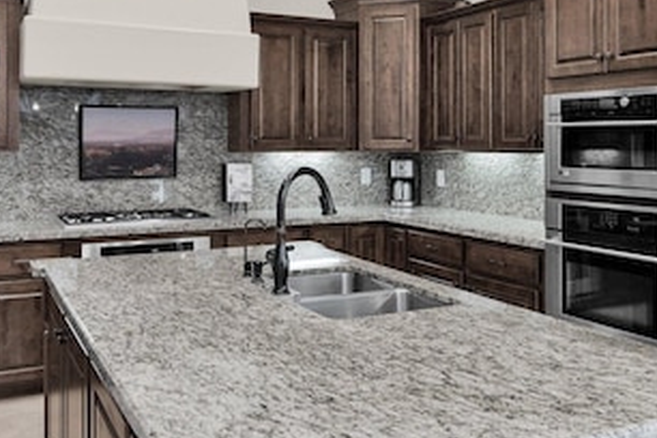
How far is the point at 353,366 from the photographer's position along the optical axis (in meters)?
1.55

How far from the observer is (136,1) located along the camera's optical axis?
4247mm

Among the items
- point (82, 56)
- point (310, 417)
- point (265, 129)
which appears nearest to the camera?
point (310, 417)

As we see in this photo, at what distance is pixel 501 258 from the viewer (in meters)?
4.04

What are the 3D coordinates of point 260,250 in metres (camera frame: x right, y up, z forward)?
(-0.26, -0.11, 2.86)

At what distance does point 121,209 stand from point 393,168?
2.08 meters

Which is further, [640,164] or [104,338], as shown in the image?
[640,164]

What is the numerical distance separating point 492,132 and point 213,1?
1.91 metres

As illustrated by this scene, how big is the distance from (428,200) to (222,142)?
1.66 metres

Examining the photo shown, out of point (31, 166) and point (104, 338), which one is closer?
point (104, 338)

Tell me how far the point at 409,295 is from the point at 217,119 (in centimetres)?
315

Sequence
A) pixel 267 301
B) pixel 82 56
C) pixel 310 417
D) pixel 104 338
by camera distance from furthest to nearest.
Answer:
pixel 82 56 → pixel 267 301 → pixel 104 338 → pixel 310 417

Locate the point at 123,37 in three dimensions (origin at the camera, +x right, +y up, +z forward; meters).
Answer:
(-1.19, 1.06, 4.17)

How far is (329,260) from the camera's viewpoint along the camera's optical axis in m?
2.65

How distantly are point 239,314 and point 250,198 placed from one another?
127 inches

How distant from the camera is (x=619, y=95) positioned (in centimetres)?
322

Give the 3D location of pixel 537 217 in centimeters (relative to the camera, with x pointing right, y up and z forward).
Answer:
(132, 2, 466)

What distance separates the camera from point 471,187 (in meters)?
5.22

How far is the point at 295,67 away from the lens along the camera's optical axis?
4991mm

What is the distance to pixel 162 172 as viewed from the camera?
197 inches

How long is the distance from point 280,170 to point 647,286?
284 cm

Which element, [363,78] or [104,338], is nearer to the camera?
[104,338]

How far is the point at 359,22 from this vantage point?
16.8 ft
